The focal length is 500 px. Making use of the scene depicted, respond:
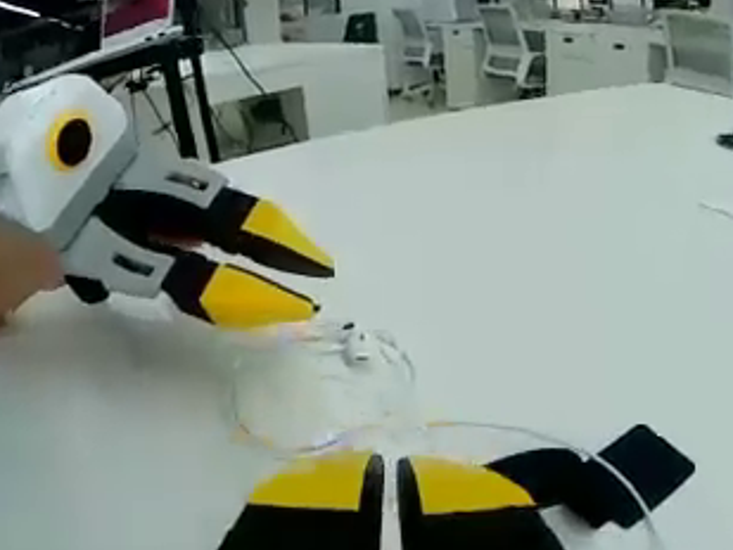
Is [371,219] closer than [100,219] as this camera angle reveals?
No

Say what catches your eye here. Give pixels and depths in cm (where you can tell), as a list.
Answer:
- coiled cable [328,373]
- strap [603,480]: 16.1 cm

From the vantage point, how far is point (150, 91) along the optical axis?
1763 mm

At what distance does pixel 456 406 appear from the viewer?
0.715 ft

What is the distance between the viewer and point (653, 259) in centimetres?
30.0

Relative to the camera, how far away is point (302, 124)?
2.144 meters

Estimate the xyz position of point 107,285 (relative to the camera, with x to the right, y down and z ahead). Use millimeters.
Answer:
(-126, 7, 222)

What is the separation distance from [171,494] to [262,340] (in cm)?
10.9

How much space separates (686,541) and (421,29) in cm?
439.6

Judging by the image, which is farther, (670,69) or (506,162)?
(670,69)

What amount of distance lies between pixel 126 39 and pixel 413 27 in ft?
12.191

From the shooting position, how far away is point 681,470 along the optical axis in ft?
0.522

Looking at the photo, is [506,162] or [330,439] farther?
[506,162]

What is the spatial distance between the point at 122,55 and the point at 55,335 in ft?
1.740

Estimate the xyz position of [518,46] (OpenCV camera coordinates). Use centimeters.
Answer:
(100.1, -151.3, 297.8)

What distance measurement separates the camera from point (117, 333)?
0.296 m

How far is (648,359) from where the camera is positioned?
8.68 inches

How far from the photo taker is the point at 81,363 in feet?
0.883
